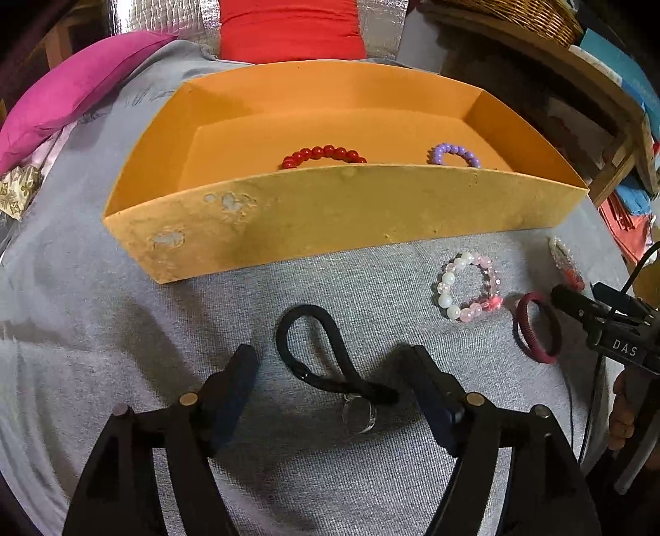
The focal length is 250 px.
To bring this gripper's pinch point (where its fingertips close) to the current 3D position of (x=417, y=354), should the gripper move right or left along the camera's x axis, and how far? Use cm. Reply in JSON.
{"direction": "right", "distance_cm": 3.7}

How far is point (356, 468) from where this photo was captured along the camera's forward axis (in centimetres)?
9.3

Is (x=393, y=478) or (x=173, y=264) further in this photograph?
(x=173, y=264)

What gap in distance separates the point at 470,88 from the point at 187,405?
39.8 cm

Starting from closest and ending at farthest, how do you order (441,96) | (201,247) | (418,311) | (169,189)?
1. (201,247)
2. (418,311)
3. (169,189)
4. (441,96)

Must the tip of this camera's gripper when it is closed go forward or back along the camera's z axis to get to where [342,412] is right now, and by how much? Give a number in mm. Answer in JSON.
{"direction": "back", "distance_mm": 25}

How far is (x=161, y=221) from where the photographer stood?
0.09 m

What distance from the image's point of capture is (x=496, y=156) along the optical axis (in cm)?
22.3

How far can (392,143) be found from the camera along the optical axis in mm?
200

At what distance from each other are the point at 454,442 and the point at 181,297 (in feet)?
0.48

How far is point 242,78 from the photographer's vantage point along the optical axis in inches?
6.94

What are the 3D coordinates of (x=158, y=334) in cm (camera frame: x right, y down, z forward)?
(-9.5, 2.8, 11.5)

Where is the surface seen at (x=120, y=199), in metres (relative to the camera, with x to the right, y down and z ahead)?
(-0.104, -0.042, 0.088)

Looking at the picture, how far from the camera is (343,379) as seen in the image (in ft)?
0.37

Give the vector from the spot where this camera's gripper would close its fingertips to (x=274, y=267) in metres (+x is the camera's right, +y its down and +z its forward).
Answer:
(-0.030, -0.043, 0.007)

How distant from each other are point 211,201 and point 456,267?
0.14 meters

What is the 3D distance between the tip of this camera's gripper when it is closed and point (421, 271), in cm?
6.9

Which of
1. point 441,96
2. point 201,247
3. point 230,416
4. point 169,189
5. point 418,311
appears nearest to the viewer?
point 230,416

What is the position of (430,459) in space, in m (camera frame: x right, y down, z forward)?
(0.049, 0.086, 0.094)

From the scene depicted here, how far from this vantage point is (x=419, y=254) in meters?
0.15

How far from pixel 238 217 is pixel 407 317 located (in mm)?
96

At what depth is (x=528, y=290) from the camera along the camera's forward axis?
14.1 cm

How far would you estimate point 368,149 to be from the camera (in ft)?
0.63

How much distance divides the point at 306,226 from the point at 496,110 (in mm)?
310

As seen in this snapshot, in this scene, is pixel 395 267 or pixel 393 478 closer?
pixel 393 478

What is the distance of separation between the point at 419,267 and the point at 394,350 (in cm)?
5.2

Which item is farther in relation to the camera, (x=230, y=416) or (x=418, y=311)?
(x=418, y=311)
